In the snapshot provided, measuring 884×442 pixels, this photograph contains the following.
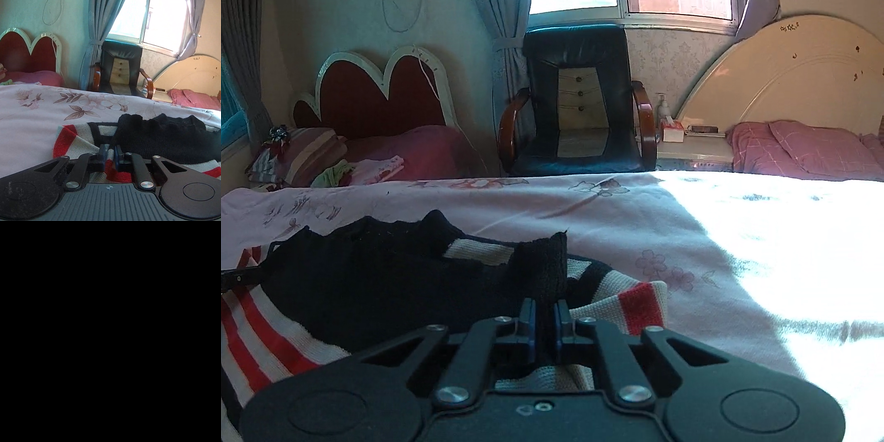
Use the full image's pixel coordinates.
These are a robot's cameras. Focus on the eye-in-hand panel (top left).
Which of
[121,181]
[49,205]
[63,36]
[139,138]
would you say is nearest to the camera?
[49,205]

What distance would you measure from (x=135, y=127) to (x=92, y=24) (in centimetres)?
125.4

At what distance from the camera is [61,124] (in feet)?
0.66

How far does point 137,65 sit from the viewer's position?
1322 mm

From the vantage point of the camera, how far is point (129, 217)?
40mm

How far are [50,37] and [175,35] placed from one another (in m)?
1.49

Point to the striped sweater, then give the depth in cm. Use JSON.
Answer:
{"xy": [79, 141], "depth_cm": 15.1}

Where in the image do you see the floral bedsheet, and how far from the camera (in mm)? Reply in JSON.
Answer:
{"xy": [24, 119], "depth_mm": 193}

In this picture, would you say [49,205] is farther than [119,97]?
No

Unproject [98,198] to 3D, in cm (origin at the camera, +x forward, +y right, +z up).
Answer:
(5.0, -0.6, -4.2)

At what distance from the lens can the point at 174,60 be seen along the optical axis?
1420 millimetres

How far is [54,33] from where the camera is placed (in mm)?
1144

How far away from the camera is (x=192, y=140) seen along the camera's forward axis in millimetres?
189

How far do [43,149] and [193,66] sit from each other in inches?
72.53

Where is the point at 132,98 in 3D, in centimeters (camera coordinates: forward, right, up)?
(30.7, 5.3, 2.8)

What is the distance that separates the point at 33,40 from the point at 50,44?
0.23 meters

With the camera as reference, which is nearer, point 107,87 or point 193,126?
point 193,126

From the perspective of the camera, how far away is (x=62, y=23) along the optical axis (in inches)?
43.50

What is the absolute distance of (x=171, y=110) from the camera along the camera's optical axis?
29.9 centimetres
